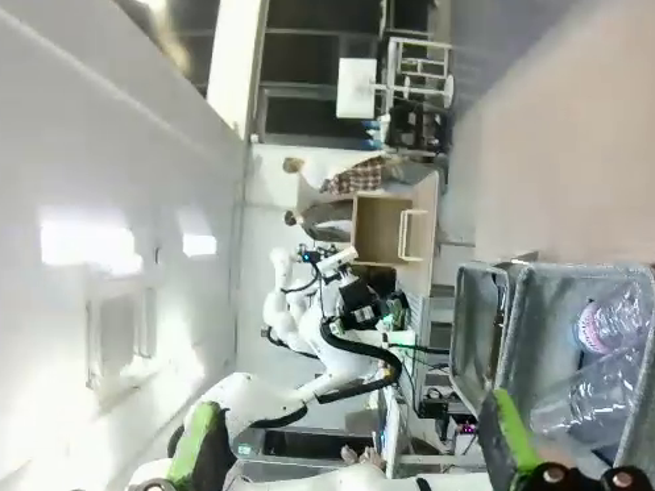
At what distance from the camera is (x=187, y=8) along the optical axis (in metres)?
5.08

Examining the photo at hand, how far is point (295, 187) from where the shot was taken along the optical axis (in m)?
5.15

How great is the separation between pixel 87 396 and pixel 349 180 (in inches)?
100.51

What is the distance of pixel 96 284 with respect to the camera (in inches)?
100.90

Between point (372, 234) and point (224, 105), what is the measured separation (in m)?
3.48

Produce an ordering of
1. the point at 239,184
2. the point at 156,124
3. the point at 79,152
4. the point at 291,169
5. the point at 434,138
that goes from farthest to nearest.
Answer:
the point at 239,184 → the point at 291,169 → the point at 434,138 → the point at 156,124 → the point at 79,152

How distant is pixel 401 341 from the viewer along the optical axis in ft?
7.38

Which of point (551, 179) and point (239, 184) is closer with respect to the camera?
point (551, 179)

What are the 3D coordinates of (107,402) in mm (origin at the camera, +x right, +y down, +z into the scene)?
(-1370, 949, 2632)

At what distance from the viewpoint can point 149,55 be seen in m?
2.99

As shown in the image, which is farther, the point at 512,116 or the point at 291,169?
the point at 291,169

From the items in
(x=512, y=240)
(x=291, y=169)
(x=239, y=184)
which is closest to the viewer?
(x=512, y=240)

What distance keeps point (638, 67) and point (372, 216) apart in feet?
6.76

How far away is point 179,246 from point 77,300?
4.904ft

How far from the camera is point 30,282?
1955 mm

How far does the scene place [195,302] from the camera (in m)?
4.22

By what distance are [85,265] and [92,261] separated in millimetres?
99

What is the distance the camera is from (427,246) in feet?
6.85

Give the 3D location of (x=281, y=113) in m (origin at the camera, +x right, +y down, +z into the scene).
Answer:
(-0.552, -1.576, 5.557)

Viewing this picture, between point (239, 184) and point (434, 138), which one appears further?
point (239, 184)

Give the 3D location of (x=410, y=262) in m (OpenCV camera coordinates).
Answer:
(0.399, 0.080, 2.274)

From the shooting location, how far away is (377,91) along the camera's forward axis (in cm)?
443.7

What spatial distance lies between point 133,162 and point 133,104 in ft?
1.26
